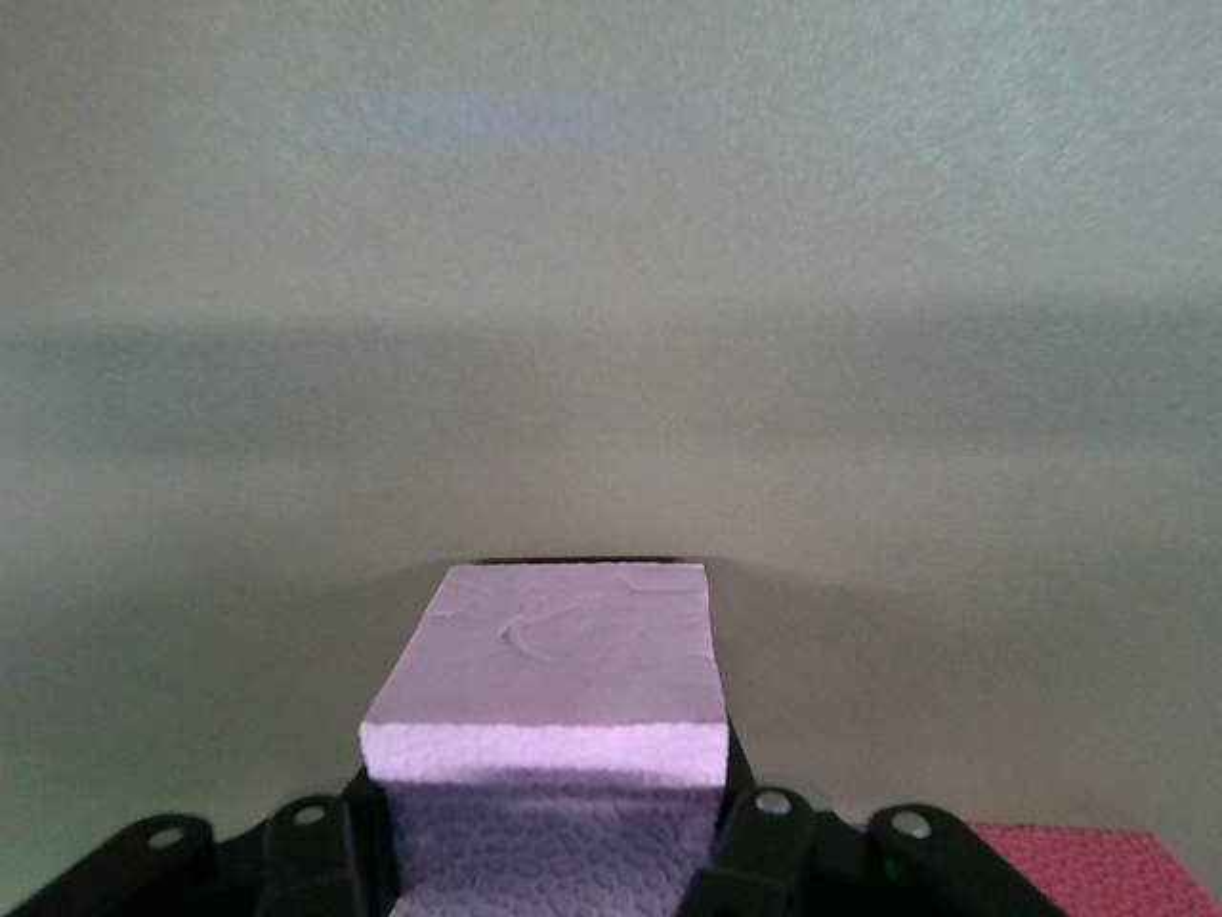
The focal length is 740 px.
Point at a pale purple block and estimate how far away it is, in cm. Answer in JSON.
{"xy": [545, 734], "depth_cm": 11.3}
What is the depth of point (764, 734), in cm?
19.6
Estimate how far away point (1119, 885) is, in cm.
18.8
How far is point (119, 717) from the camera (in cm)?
20.8
